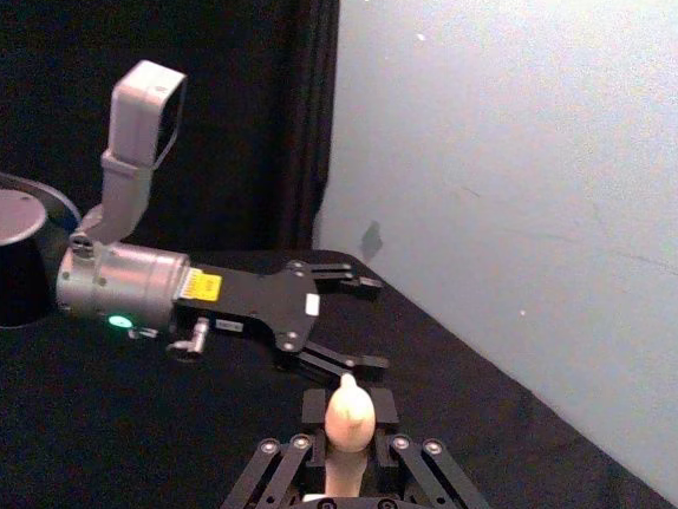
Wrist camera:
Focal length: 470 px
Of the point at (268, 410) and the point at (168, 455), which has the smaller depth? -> The point at (168, 455), I think.
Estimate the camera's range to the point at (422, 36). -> The camera is 0.664 meters from the point at (422, 36).
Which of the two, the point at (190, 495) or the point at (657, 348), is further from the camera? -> The point at (657, 348) is the more distant one.
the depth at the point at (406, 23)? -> 0.695 meters, roughly.
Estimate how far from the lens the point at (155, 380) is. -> Maybe 0.446 meters.
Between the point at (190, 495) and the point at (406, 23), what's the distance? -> I get 0.669 meters.
